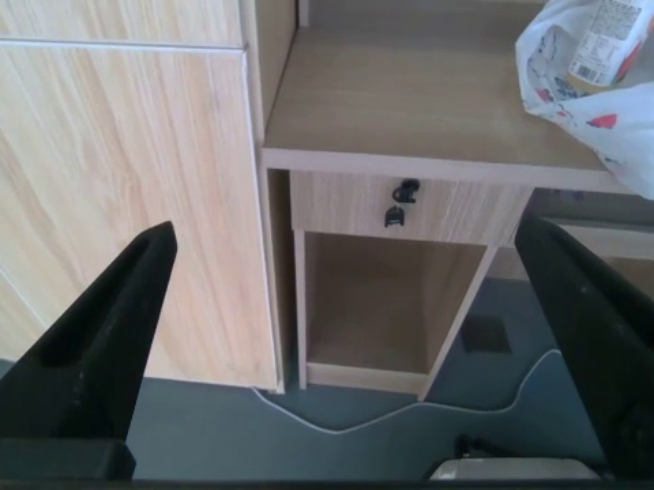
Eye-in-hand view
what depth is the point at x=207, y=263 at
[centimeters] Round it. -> 66 centimetres
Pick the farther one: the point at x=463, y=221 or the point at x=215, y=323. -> the point at x=215, y=323
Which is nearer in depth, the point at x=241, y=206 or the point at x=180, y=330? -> the point at x=241, y=206
